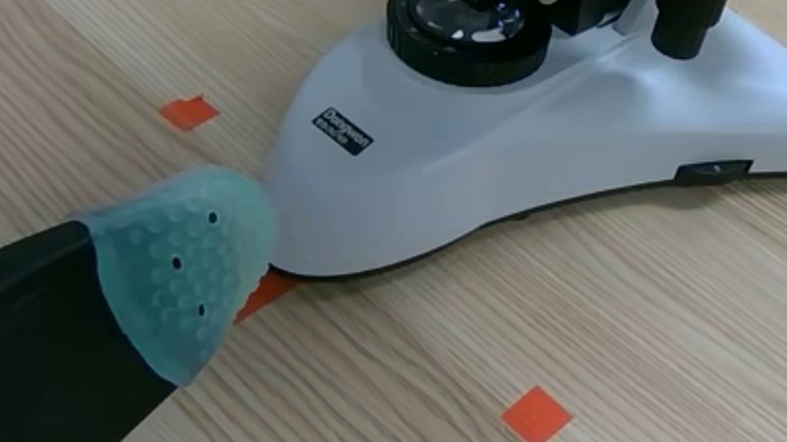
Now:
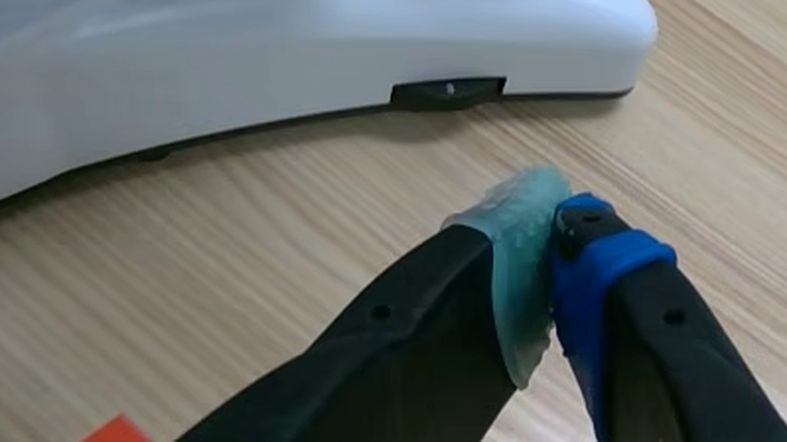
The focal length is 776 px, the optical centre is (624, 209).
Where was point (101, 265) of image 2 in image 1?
[503, 288]
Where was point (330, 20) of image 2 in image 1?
[651, 120]
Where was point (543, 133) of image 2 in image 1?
[774, 202]
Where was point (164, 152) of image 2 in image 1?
[528, 213]
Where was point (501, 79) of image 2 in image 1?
[750, 162]
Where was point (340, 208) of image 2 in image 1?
[645, 254]
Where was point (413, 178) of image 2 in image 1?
[689, 234]
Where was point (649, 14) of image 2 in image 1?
out of view
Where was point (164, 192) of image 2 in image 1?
[531, 241]
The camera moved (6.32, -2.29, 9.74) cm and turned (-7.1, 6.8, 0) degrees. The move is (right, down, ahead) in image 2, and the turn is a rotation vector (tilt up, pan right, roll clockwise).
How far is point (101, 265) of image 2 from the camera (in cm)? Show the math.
Same point in image 1: (503, 288)
Lens distortion: too large to triangulate
Depth ≈ 22.3 cm
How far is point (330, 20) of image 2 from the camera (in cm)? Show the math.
Same point in image 1: (651, 120)
Lens distortion: small
Corrected for the turn = (651, 120) rotated by (7.1, -6.8, 0) degrees = (558, 20)
Disparity in x = 558 − 330 = 228 px
Pixels from centre = 558 − 624 = -66 px
Depth = (focal length × move right − pixels from centre × move ahead) / disparity = (776 × 6.32 − (-66) × 9.74) / 228 = (4904.32 − (-642.84)) / 228 = 5547.16 / 228 = 24.3 cm
